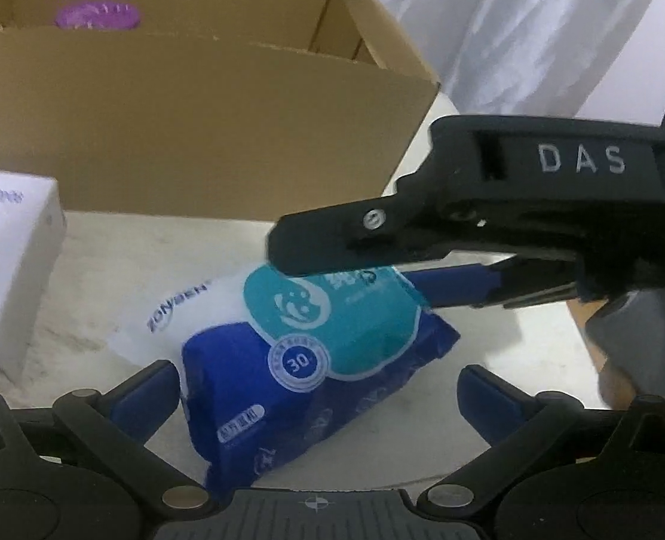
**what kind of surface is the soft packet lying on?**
It's lying on a flat, whitish surface that looks like a tabletop.

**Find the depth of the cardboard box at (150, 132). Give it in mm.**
Relative to the camera, the cardboard box at (150, 132) sits at a depth of 236 mm.

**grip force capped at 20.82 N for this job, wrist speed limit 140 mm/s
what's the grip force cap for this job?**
The grip force is capped at 20.82 N.

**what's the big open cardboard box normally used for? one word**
Storage

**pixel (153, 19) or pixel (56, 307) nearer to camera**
The nearer to the camera, of pixel (153, 19) and pixel (56, 307), is pixel (56, 307).

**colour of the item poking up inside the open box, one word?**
Purple

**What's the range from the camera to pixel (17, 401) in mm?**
From the viewpoint of this photo, pixel (17, 401) is 189 mm away.

